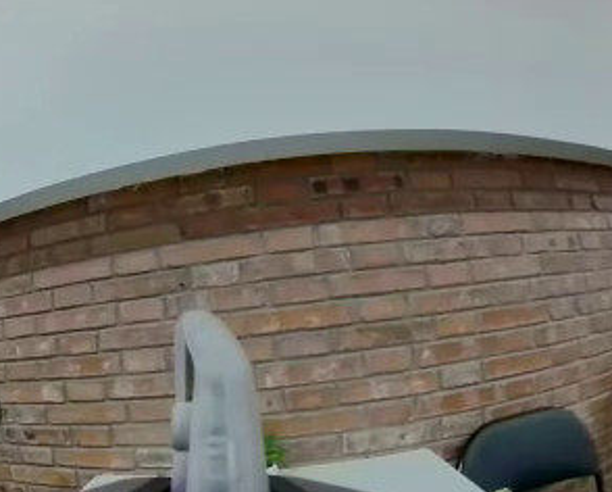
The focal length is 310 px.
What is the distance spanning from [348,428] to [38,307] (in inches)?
31.47

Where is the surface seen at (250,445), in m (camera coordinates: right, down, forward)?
(-0.015, 0.061, 0.083)

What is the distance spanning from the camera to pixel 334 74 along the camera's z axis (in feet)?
2.157

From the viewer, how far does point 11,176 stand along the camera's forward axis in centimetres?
51.3

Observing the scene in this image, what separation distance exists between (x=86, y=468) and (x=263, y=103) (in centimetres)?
91.6

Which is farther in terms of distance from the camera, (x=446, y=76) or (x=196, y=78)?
(x=446, y=76)

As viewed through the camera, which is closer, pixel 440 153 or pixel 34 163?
pixel 34 163

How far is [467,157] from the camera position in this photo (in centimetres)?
81.2

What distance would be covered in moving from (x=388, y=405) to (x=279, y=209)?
1.607ft

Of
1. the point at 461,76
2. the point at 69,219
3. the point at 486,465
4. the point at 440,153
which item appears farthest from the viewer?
the point at 440,153

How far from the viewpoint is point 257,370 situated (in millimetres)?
620

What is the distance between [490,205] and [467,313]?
0.276 m

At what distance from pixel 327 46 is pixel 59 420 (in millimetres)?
1062

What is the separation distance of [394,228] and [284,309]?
30.8 cm

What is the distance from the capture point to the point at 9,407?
49.6 cm

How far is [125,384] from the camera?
0.568 m

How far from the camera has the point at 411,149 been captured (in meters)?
0.731

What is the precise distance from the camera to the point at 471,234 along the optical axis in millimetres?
764

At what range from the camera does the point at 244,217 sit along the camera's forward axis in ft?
2.283

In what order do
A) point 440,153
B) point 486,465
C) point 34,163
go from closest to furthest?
point 34,163, point 486,465, point 440,153

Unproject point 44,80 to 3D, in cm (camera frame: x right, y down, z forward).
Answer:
(-58.4, -44.6, 58.0)

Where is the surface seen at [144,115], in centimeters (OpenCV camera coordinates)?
(-30.8, -27.9, 58.2)

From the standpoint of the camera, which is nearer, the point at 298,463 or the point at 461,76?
the point at 298,463
